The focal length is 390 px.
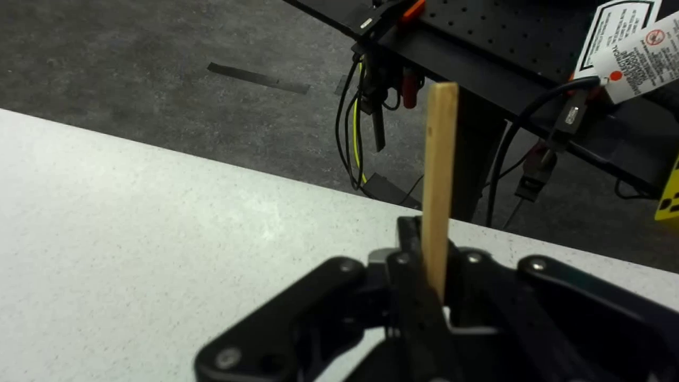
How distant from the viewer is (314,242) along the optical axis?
334 mm

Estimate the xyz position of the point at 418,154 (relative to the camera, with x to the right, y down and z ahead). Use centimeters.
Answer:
(25.9, -12.4, 130.4)

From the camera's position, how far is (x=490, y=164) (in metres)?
0.682

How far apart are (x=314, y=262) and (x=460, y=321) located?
0.212 metres

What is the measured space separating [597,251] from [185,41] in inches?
68.03

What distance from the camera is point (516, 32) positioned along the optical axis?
412 mm

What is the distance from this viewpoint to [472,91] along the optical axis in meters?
0.404

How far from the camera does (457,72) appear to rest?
416 mm

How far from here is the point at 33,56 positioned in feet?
5.932

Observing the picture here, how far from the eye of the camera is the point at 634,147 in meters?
0.353

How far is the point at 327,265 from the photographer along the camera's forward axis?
122 mm

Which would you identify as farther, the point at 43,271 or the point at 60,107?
the point at 60,107

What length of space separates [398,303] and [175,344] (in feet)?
0.930

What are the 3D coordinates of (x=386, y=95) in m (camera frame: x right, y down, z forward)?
(0.061, -0.130, 0.523)

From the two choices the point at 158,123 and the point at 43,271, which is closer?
the point at 43,271

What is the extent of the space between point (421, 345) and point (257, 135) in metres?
1.400

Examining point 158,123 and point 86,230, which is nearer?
point 86,230

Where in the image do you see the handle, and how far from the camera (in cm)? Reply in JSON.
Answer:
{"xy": [438, 175], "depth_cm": 11.6}
